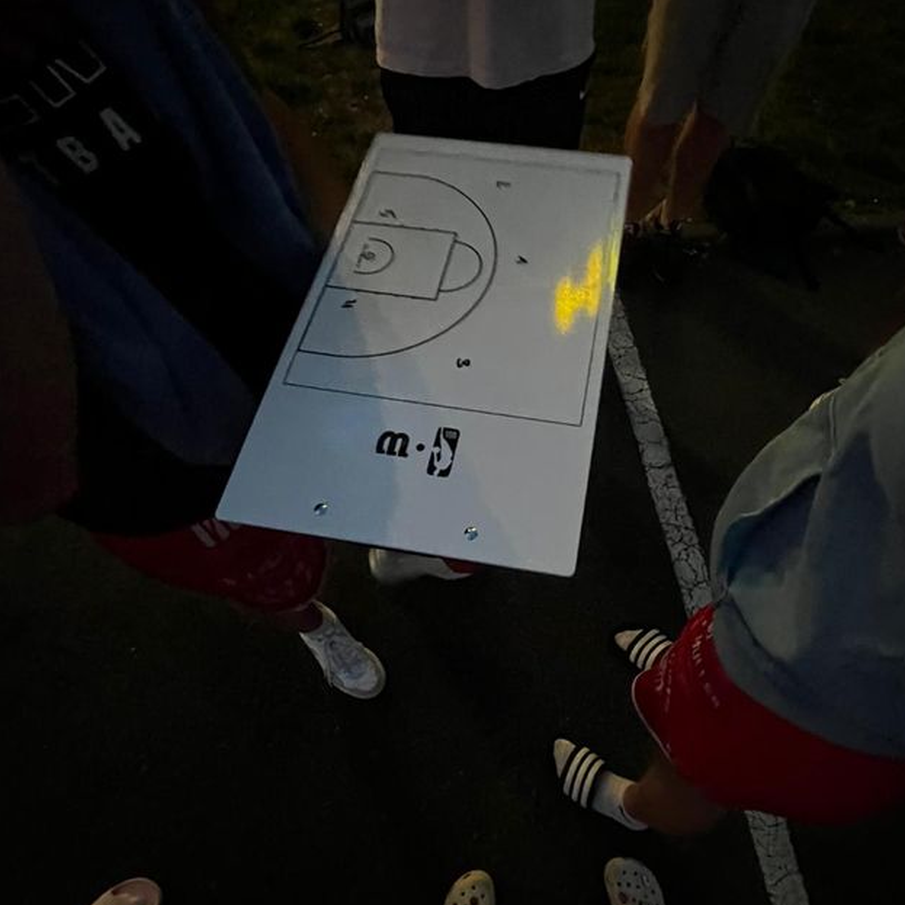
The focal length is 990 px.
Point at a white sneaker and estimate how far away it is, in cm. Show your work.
Position in the image: (408, 567)
Edges: (368, 564), (469, 573)
Size in pixels = √((469 − 368)² + (573 − 564)²) = 101 px
Actual size ≈ 18.9 cm
Depth = focal length × actual size ÷ size in pixels = 990 × 18.9 ÷ 101 = 185.3 cm
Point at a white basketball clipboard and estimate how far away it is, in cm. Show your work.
Position in the image: (445, 358)
Edges: (362, 541), (541, 153)
Size in pixels = √((541 − 362)² + (541 − 153)²) = 427 px
Actual size ≈ 40.5 cm
Depth = focal length × actual size ÷ size in pixels = 990 × 40.5 ÷ 427 = 93.9 cm
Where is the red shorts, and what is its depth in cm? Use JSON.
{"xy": [763, 745], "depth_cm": 112.4}
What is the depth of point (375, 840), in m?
1.66
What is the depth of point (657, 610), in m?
1.87
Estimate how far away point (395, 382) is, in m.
0.93
